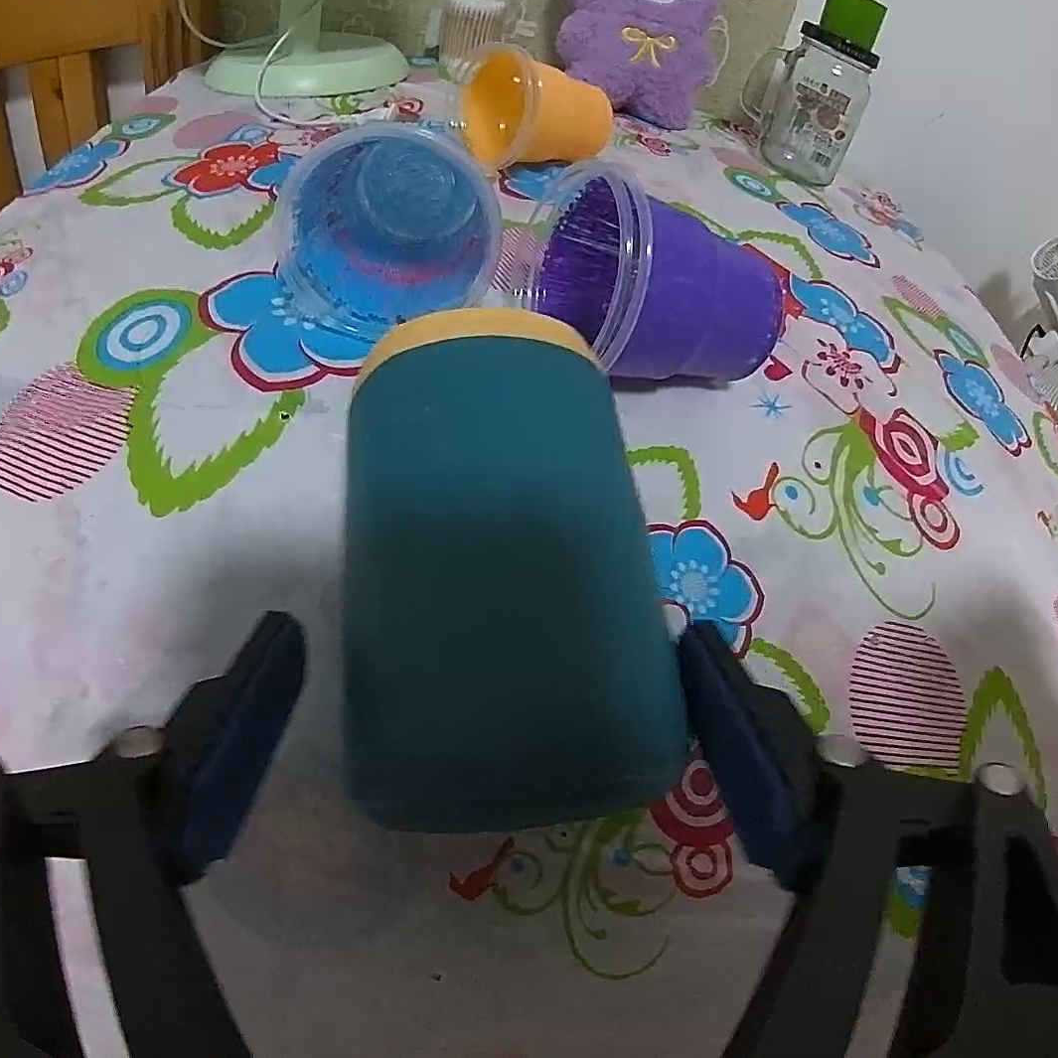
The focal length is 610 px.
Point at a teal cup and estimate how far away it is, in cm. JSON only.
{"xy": [500, 562], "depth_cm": 10.2}
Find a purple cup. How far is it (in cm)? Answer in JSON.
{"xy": [664, 284], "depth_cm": 16.8}
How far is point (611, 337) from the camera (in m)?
0.170
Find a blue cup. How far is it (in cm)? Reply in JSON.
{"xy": [385, 234], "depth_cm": 22.9}
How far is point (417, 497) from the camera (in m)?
0.110
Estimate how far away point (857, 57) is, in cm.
34.3
